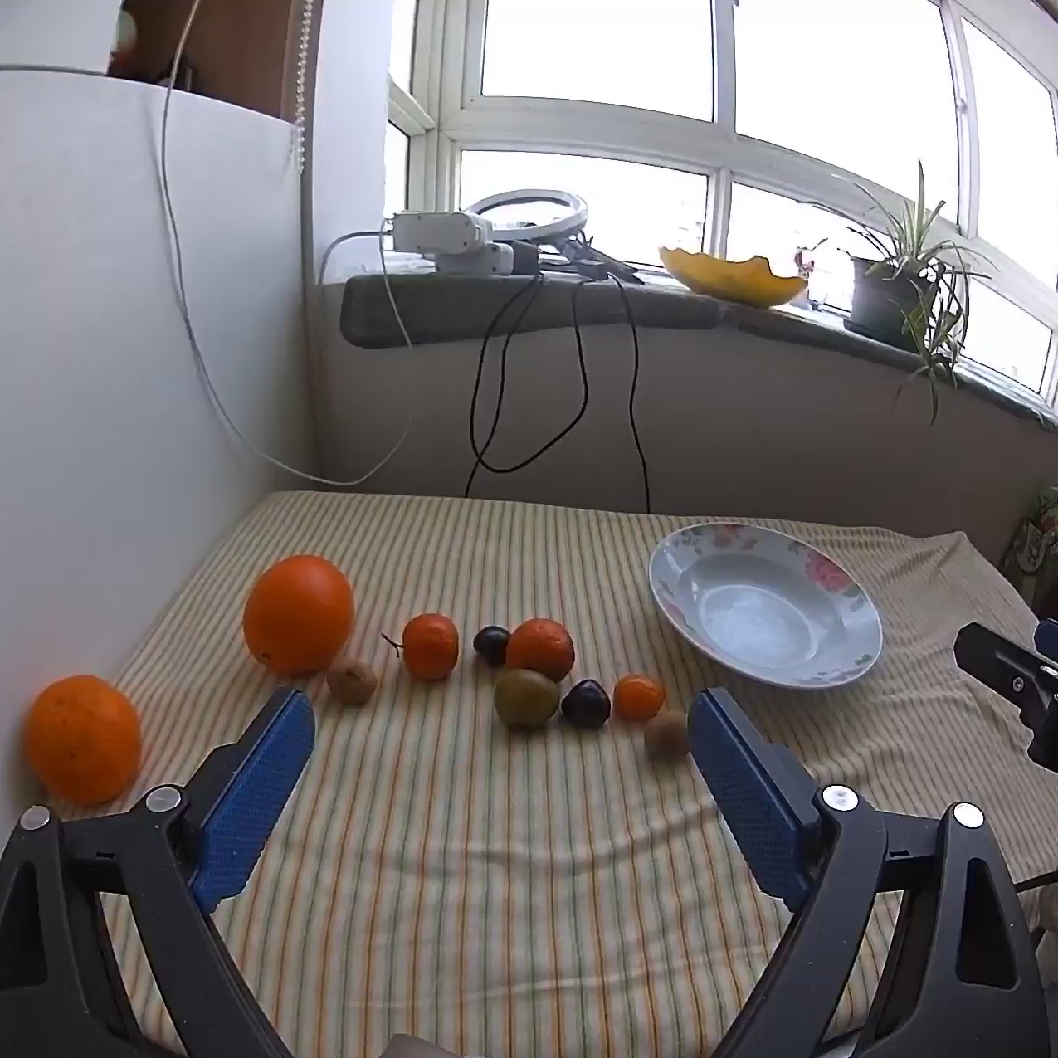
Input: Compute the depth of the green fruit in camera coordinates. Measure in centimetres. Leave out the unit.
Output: 24.9
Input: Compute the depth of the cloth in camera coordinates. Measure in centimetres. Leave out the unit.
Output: 18.8
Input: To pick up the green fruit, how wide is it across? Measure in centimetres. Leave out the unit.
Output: 3.3
